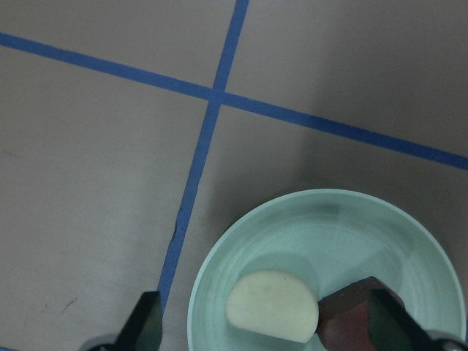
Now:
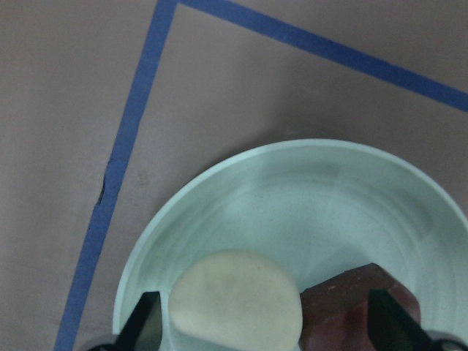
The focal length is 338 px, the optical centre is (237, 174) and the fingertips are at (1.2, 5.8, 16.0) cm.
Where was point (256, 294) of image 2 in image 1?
[284, 296]
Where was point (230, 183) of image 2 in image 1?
[262, 222]
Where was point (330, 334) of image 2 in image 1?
[341, 326]
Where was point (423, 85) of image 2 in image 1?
[408, 147]
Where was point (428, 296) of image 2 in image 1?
[419, 302]
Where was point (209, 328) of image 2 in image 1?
[254, 322]
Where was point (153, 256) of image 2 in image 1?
[212, 276]
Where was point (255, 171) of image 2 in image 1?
[279, 213]
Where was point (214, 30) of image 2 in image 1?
[247, 120]
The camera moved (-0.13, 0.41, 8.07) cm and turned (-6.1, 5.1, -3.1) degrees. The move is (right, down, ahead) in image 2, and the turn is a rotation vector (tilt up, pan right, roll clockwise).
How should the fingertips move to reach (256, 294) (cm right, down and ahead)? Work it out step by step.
In image 1: (284, 296)
Lens distortion: small
Corrected for the turn = (284, 296) rotated by (6.1, -5.1, 3.1) degrees = (247, 257)
Disparity in y = 257 - 294 = -37 px
Pixels from centre = 257 - 174 = 83 px
Depth = (focal length × move down - pixels from centre × move ahead) / disparity = (338 × 0.41 - 83 × 8.07) / (-37) = (138.58 - 669.81) / (-37) = -531.23 / (-37) = 14.4 cm
Right of the camera = (x - centre x) × depth / focal length = (256 - 237) × 14.4 / 338 = 0.8 cm
Down from the camera = (y - centre y) × depth / focal length = (294 - 174) × 14.4 / 338 = 5.1 cm
Offset = (right, down, depth) - fingertips = (0.8, 5.1, 14.4) - (1.2, 5.8, 16.0) = (-0.4, -0.7, -1.6) cm
Would closing now pinch that exact spot? yes
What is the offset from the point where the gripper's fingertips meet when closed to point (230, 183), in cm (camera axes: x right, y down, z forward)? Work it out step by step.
In image 1: (262, 222)
Lens distortion: small
Corrected for the turn = (262, 222) rotated by (6.1, -5.1, 3.1) degrees = (230, 186)
Disparity in y = 186 - 183 = 3 px, too small to triangulate
Depth by eye ≈ 17.3 cm
Right of the camera = (x - centre x) × depth / focal length = (230 - 237) × 17.3 / 338 = -0.4 cm
Down from the camera = (y - centre y) × depth / focal length = (183 - 174) × 17.3 / 338 = 0.5 cm
Offset = (right, down, depth) - fingertips = (-0.4, 0.5, 17.3) - (1.2, 5.8, 16.0) = (-1.6, -5.3, 1.3) cm
Would closing now pinch that exact spot? no
